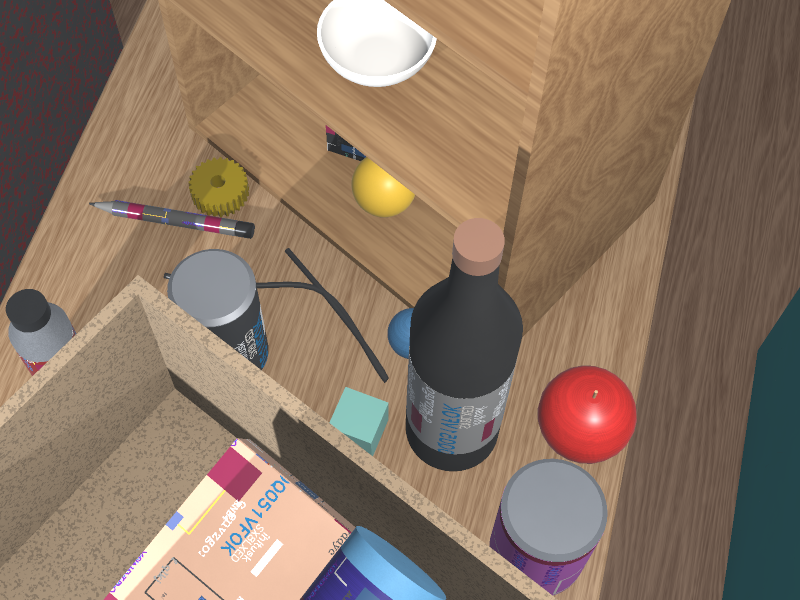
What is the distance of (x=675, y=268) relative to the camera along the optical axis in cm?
202.6

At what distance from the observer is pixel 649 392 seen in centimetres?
192.0

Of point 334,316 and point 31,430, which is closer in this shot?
point 31,430

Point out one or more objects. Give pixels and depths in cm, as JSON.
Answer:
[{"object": "can", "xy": [222, 300], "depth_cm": 88.0}, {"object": "marker", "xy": [177, 218], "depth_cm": 103.9}]

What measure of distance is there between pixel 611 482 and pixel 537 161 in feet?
1.084

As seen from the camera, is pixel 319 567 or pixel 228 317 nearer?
pixel 319 567

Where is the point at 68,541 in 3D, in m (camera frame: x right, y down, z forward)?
(-0.255, 0.186, 0.916)

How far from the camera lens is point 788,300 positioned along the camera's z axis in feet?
6.565

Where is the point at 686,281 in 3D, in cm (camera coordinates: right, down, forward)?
(48.5, -3.1, 201.5)

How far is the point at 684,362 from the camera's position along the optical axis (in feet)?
6.383

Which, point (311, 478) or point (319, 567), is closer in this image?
point (319, 567)

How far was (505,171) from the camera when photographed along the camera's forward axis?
2.808 ft

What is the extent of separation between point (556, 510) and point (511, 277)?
0.167m

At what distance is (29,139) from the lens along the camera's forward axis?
1.461 m

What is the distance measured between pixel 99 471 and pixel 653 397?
1.169m

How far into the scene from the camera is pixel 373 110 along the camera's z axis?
0.879 m

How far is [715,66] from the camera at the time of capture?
7.307 feet

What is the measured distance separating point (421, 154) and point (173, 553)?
0.328 meters
